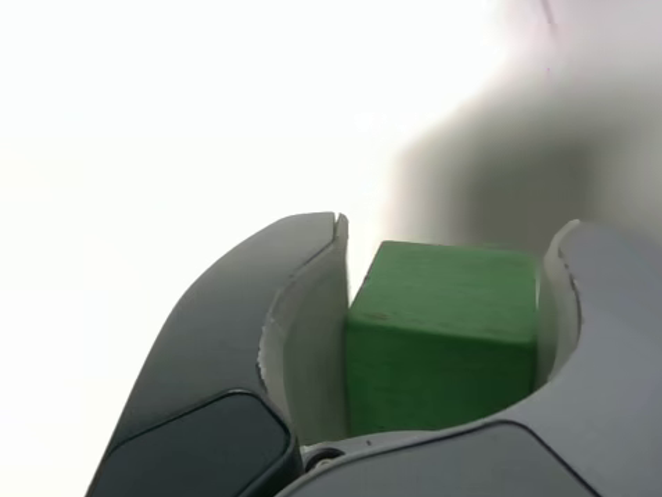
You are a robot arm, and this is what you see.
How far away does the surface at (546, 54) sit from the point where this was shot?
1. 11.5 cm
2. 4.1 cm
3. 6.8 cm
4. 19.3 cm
4.
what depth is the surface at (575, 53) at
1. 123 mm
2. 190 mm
2.
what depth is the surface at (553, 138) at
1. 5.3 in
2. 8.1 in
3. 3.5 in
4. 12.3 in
2.
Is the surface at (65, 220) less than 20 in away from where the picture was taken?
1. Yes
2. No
1.
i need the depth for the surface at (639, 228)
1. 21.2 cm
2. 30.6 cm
1.
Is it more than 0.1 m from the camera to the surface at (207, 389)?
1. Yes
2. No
2.
